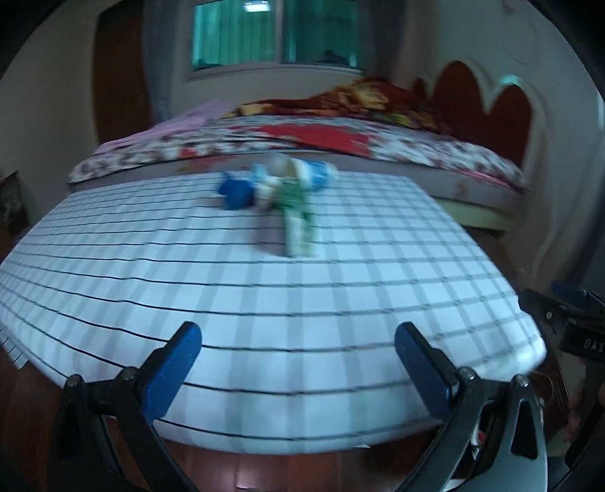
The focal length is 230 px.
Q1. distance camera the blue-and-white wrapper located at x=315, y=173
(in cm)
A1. around 39.5 cm

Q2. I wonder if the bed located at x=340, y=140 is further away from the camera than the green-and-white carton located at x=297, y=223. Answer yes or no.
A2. yes

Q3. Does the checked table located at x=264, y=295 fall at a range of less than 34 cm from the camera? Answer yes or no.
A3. yes

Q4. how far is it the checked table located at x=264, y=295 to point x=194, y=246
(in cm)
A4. around 13.7 cm

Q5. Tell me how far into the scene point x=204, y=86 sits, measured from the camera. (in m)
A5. around 1.507 m

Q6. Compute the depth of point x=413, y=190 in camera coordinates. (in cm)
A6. around 46.6 cm

